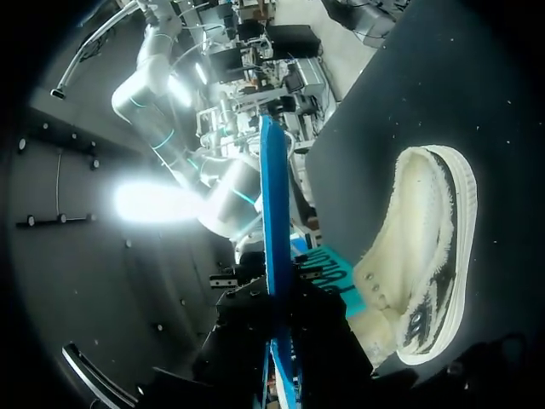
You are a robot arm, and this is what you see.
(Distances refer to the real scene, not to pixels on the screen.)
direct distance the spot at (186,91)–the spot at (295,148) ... 3.9 m
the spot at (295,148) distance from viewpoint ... 1.3 m
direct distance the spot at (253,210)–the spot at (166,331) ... 2.9 m
